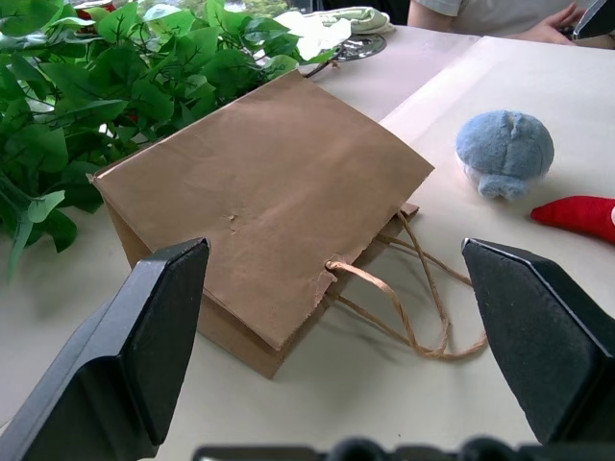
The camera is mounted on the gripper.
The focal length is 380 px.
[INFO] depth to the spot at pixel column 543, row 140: 0.297m
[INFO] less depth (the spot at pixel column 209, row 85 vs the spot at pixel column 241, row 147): the spot at pixel column 241, row 147
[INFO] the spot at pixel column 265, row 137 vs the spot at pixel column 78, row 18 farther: the spot at pixel column 78, row 18
